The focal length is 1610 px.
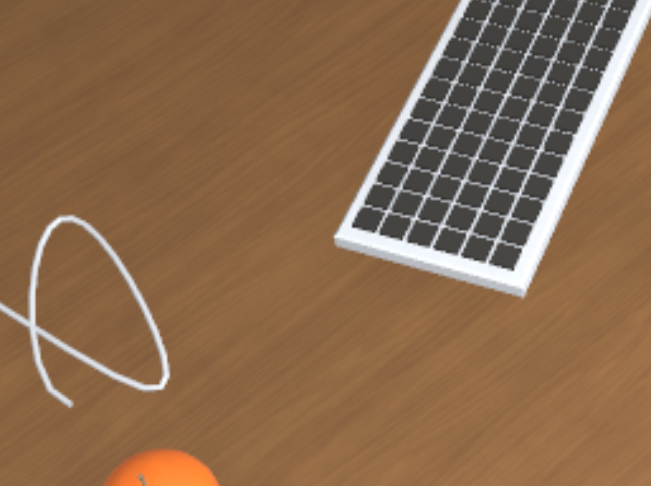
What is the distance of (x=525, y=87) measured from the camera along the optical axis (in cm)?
107.6

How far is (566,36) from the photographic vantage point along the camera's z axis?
1.096 metres

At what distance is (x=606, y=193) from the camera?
1.033 meters

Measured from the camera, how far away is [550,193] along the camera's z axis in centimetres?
102.4

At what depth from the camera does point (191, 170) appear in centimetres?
110.7
